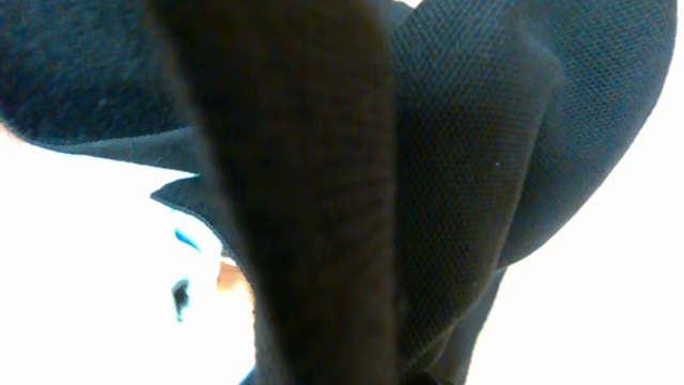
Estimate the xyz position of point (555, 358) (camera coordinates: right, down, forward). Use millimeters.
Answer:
(167, 130, 270)

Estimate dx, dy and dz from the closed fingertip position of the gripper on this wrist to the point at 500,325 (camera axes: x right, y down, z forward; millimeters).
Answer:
(131, 75, 189)

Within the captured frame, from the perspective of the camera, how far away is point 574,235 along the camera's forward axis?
0.257 meters

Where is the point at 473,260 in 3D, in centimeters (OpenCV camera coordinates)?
(3.2, 1.6, 8.4)

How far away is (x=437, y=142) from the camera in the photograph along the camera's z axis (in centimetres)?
8.1

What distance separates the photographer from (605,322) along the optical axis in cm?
25.6

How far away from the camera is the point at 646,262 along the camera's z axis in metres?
0.244

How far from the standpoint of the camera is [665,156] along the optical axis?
0.235m

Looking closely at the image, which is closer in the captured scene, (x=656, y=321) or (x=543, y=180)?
(x=543, y=180)

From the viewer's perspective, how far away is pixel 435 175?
81mm

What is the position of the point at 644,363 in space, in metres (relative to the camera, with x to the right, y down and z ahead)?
(0.218, 0.122, 0.248)

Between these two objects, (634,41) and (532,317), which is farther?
(532,317)

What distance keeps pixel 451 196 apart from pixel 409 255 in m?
0.017

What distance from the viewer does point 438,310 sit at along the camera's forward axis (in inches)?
3.17

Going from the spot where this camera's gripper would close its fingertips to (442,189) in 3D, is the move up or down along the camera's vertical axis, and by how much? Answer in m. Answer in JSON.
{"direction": "up", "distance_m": 0.035}

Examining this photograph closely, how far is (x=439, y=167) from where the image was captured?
0.081m

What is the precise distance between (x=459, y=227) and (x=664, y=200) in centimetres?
24.8

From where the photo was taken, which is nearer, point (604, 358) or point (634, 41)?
point (634, 41)

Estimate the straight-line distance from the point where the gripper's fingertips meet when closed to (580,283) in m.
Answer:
0.247

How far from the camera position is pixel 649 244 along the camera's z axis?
0.243 m

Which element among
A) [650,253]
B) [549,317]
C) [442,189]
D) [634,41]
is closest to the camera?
[442,189]

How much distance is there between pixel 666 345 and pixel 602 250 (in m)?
0.076

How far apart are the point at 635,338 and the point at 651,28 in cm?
23.8

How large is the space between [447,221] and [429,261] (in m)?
0.010

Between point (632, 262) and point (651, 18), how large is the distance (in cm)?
20.3

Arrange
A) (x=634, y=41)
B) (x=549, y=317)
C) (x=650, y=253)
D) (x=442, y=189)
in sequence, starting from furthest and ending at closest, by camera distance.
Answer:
1. (x=549, y=317)
2. (x=650, y=253)
3. (x=634, y=41)
4. (x=442, y=189)
